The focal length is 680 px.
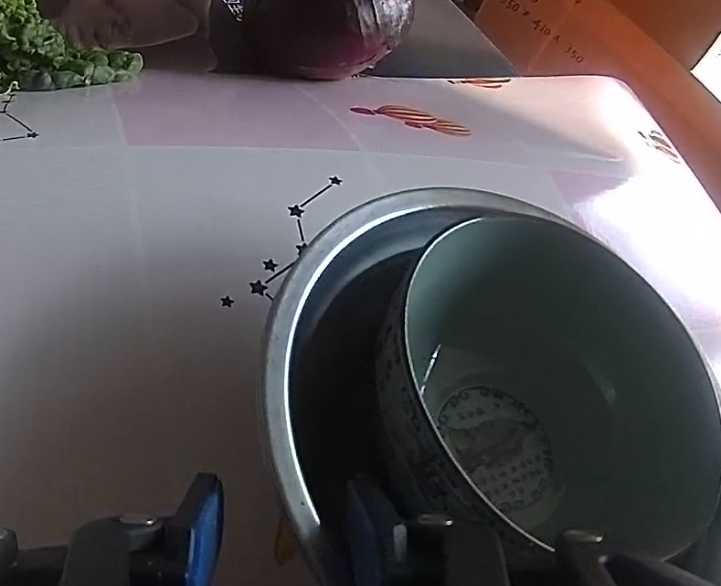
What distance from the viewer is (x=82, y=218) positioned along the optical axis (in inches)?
8.73

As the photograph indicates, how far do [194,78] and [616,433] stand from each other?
0.278 metres

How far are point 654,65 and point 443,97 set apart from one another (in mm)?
564

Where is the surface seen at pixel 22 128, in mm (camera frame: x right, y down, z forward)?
(-131, -67, 240)

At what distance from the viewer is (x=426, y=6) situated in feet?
1.713

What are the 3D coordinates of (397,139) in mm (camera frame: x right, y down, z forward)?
(18, -71, 311)

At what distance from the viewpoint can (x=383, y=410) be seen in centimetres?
16.4

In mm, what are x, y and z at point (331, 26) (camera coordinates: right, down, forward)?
(-13, -147, 356)

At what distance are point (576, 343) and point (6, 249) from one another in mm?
191

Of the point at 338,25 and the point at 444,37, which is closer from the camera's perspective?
the point at 338,25

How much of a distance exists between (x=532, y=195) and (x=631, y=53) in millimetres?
633

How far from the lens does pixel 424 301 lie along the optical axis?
0.194m

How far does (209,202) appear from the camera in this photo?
0.245 metres

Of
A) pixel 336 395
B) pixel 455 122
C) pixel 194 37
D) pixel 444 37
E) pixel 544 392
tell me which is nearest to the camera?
pixel 336 395

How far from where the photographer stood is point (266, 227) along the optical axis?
0.248 meters

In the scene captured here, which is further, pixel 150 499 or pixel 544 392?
pixel 544 392

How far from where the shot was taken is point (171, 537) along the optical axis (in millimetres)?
97

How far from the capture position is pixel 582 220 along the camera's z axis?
1.076ft

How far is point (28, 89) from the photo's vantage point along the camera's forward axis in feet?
0.926

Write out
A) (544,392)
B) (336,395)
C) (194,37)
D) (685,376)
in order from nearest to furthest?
(336,395), (685,376), (544,392), (194,37)

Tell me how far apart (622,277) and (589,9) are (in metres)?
0.766

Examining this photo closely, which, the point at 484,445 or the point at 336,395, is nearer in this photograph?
the point at 336,395

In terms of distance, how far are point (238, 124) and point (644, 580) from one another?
24.5cm
